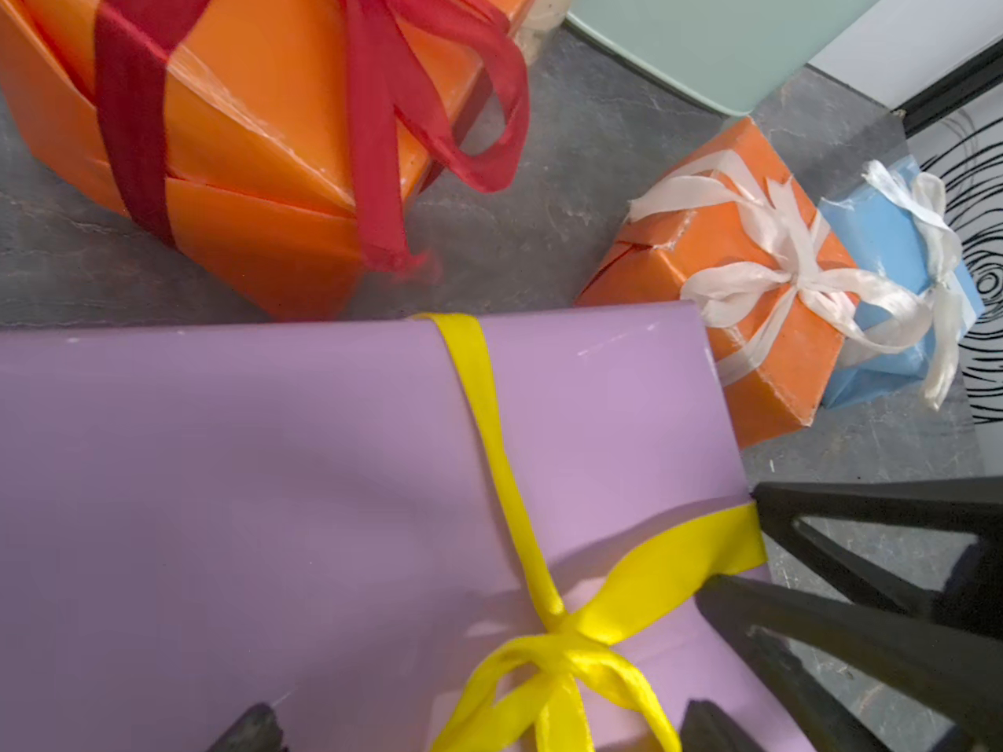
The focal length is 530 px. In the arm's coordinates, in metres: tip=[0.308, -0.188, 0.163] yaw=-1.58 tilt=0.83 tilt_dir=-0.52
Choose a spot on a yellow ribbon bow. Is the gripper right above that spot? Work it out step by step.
Yellow ribbon bow: pixel (552, 654)
Going straight down, the gripper lands at: (430, 692)
Gap right in the image ≈ 0.027 m
Gap up in the image ≈ 0.007 m
Image right, in the arm's axes = (cos(yaw), sin(yaw)) = (cos(-1.58), sin(-1.58)) = (-0.009, -1.000)
Image up, in the arm's axes = (-sin(yaw), cos(yaw)) = (1.000, -0.009)
Move = gap right × image right + gap up × image up = 0.027 × (-0.009, -1.000) + 0.007 × (1.000, -0.009) = (0.007, -0.027) m
New position = tip + move = (0.308, -0.188) + (0.007, -0.027) = (0.315, -0.215) m
Length of the move = √(0.007² + (-0.027)²) = 0.028 m
Lined up (within 0.02 m)? 0.028 ≥ 0.02, so no
